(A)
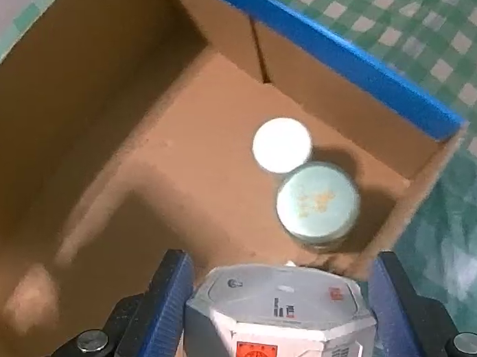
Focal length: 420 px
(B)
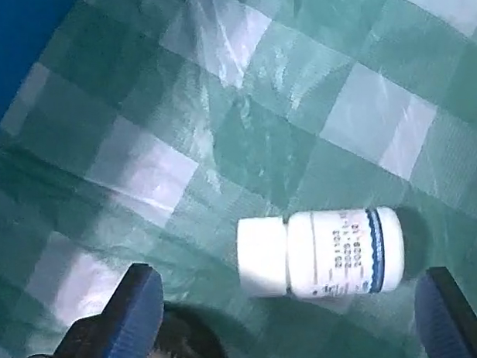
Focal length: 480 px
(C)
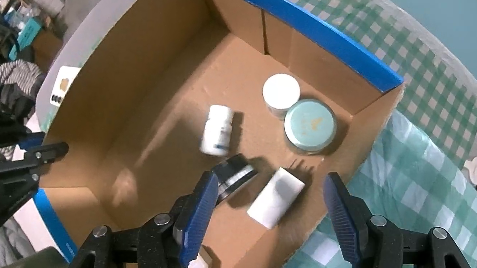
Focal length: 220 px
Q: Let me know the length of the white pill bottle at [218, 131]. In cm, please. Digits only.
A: 5.1
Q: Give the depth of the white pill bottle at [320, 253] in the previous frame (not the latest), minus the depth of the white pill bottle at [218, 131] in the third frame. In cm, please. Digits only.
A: -7.5
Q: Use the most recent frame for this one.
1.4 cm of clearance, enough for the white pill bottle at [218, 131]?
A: no
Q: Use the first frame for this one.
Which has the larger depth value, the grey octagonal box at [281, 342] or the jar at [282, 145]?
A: jar
